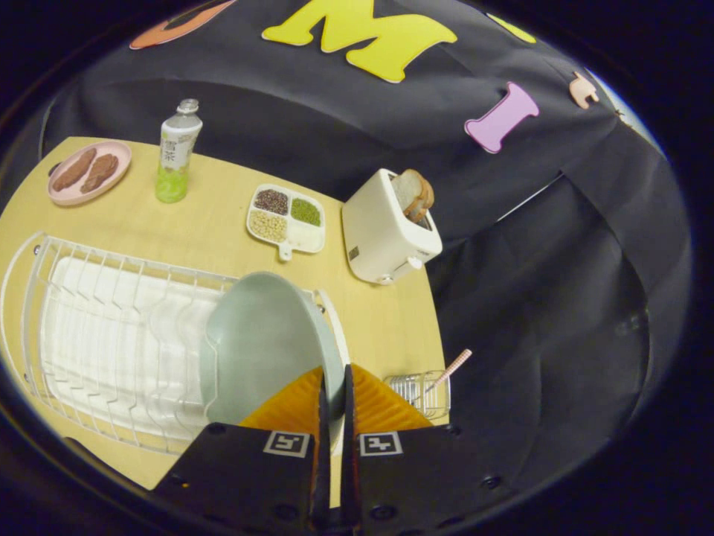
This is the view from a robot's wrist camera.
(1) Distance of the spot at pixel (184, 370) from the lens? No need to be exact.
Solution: 23 centimeters
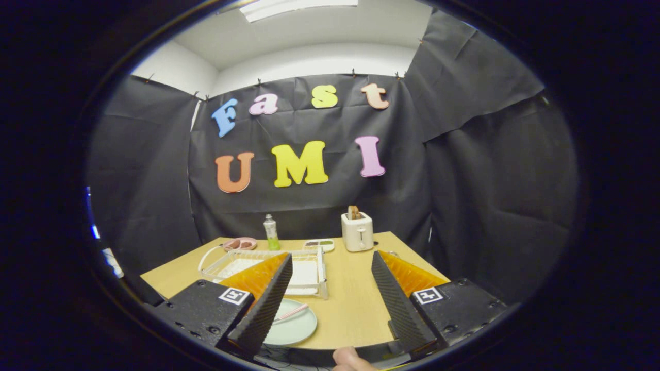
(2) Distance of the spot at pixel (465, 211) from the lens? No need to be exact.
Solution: 64 centimeters
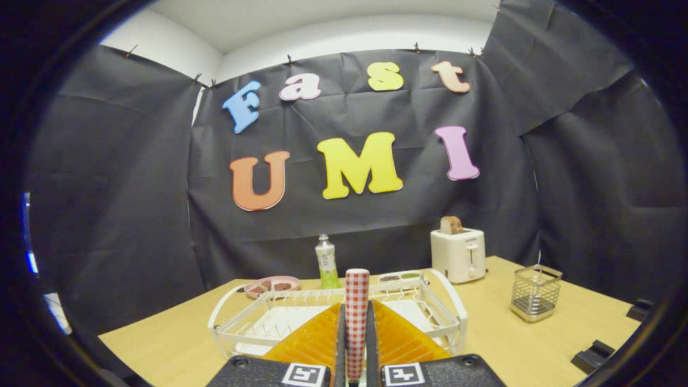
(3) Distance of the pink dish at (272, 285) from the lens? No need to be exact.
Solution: 76 centimeters
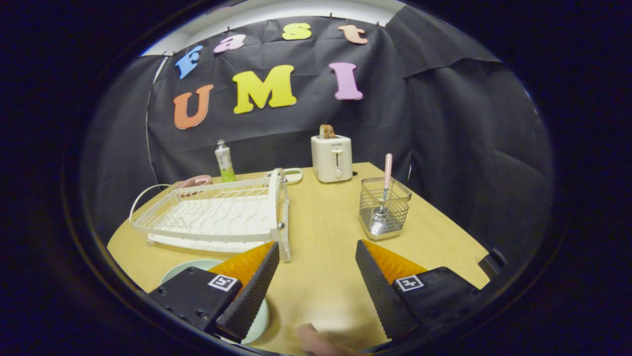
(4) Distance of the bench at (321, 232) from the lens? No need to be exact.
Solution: 32 centimeters
